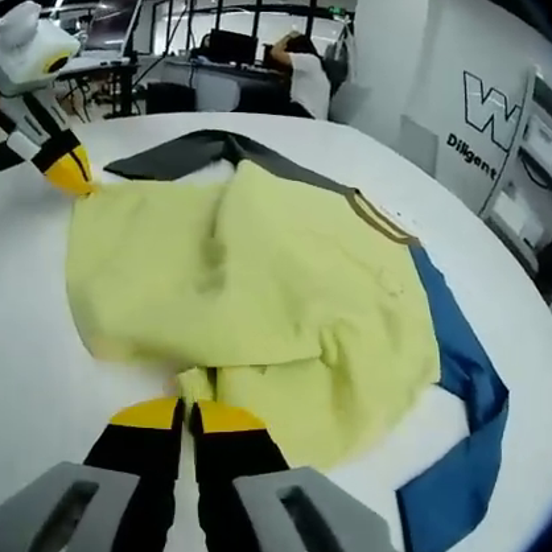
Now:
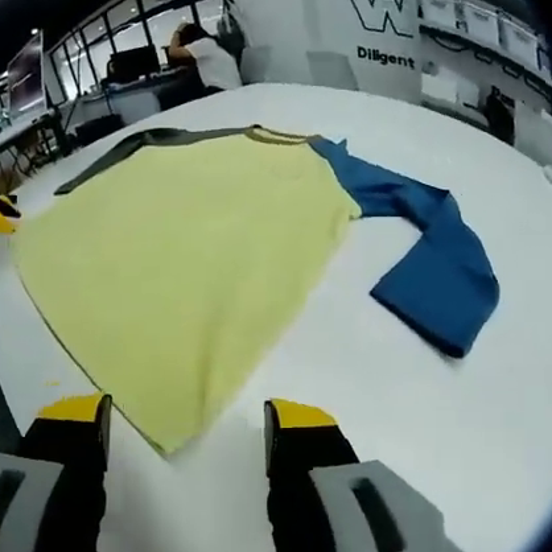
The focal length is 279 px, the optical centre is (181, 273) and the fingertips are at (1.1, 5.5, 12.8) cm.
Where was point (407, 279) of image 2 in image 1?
[430, 487]
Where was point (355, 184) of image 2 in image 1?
[447, 341]
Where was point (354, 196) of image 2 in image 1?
[441, 355]
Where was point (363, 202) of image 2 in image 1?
[444, 367]
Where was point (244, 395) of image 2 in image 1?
out of view
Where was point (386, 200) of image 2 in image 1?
[461, 377]
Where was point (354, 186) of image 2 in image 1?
[445, 344]
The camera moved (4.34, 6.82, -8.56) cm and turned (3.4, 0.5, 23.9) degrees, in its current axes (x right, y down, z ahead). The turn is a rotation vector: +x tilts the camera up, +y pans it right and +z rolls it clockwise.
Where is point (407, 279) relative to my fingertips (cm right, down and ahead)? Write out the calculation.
Same point in image 1: (430, 487)
Lens distortion: too large to triangulate
Depth ≈ 15.9 cm
Right of the camera ≈ 17.0 cm
Down from the camera ≈ 0.4 cm
From the fingertips = (right, down, depth) - fingertips = (17.0, 0.4, 15.9) - (1.1, 5.5, 12.8) = (15.9, -5.1, 3.1) cm
Between the fingers? no
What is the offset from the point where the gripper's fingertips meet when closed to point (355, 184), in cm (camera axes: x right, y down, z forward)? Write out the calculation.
Same point in image 1: (447, 341)
Lens distortion: too large to triangulate
Depth ≈ 24.8 cm
Right of the camera ≈ 18.9 cm
Down from the camera ≈ -9.6 cm
From the fingertips = (right, down, depth) - fingertips = (18.9, -9.6, 24.8) - (1.1, 5.5, 12.8) = (17.8, -15.1, 12.0) cm
Between the fingers? no
